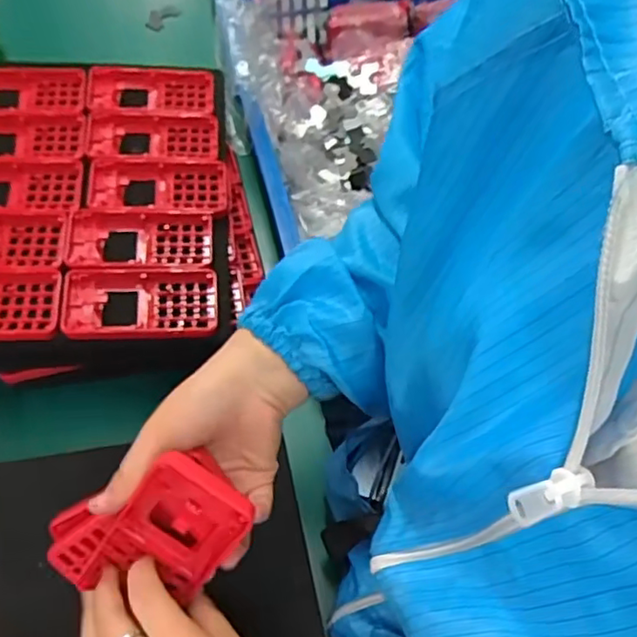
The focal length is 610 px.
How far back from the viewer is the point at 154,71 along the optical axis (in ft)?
2.153

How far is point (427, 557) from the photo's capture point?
0.244 m

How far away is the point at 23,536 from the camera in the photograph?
17.63 inches

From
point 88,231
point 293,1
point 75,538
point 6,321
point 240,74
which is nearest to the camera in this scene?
point 75,538

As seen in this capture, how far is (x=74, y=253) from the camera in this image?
0.535m

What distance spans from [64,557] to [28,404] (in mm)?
218

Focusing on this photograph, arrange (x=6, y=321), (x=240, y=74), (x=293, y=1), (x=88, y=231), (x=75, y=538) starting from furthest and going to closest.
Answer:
(x=293, y=1) > (x=240, y=74) > (x=88, y=231) > (x=6, y=321) > (x=75, y=538)

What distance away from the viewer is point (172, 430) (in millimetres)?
338

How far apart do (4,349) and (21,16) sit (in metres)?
0.822

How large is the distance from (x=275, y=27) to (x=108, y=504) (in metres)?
0.875

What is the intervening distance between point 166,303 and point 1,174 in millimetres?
205

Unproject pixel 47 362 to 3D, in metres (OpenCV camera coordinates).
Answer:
(-0.229, 0.038, 0.506)

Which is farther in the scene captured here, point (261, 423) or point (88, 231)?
point (88, 231)

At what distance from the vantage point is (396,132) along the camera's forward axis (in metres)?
0.376

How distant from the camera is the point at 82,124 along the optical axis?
2.008 feet

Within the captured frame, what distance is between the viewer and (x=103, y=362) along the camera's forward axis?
0.523 meters

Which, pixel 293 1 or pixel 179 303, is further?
pixel 293 1

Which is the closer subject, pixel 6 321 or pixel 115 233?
pixel 6 321

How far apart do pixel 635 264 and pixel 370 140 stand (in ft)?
2.608

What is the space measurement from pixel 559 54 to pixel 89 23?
1097 millimetres

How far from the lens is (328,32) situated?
102.1cm

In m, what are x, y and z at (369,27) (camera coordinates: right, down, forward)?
(0.076, -0.440, 0.998)

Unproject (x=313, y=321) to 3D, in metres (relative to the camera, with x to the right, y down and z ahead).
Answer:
(-0.003, 0.003, 0.354)
